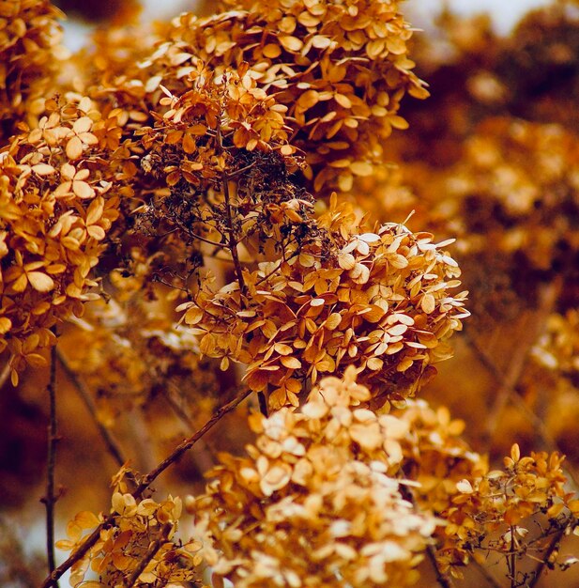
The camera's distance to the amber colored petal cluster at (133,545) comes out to 0.525m.
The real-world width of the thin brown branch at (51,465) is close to 0.005m.
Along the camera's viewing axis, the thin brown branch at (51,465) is 0.629m out.
